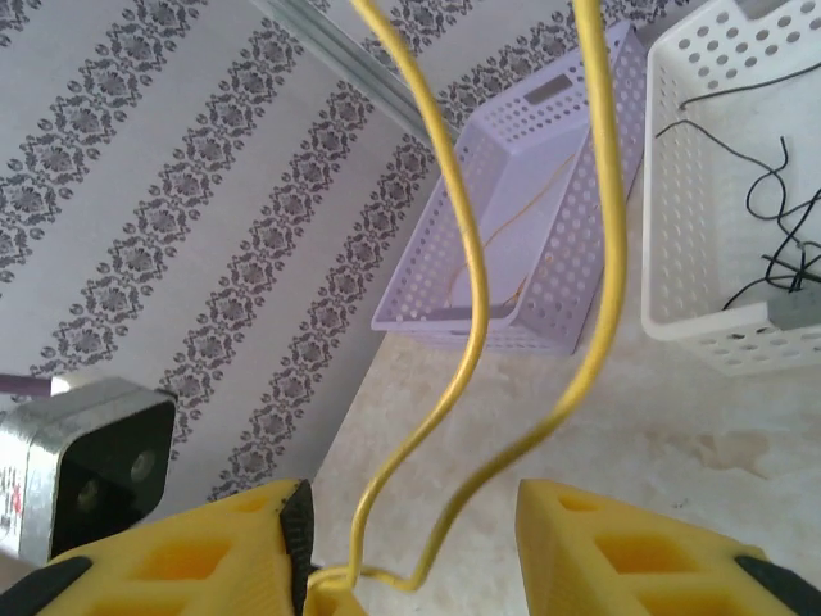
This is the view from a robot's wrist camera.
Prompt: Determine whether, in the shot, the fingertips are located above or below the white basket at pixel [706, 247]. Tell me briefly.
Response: In the shot, the fingertips are below the white basket at pixel [706, 247].

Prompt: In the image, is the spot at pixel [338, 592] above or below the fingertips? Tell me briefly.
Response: In the image, the spot at pixel [338, 592] is below the fingertips.

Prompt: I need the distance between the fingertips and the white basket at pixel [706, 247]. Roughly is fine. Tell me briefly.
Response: It's 35 centimetres.

